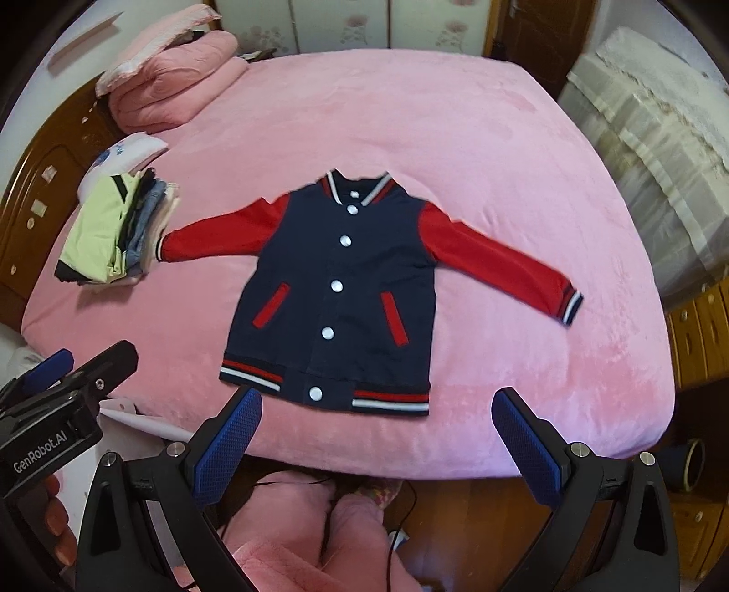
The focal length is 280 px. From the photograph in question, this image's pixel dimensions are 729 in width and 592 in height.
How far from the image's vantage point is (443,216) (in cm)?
56.5

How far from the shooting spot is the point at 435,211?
57.3 centimetres

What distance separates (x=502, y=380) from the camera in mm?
431
